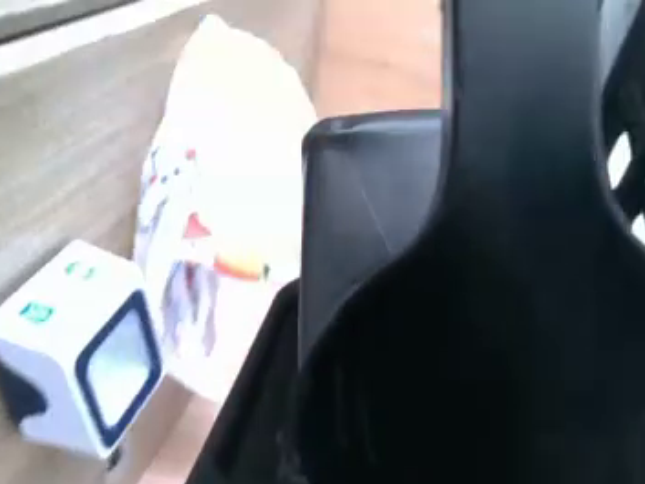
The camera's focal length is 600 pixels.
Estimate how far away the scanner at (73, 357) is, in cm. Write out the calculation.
Actual size ~ 10.4 cm
Edge pixels: (0, 382), (154, 330)
Size in pixels = sqrt((154 - 0)**2 + (382 - 330)**2) = 163 px
Depth = focal length * actual size / size in pixels = 600 * 10.4 / 163 = 38.3 cm
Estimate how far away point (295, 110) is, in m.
0.502
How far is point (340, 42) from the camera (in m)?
0.880
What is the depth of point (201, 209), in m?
0.488
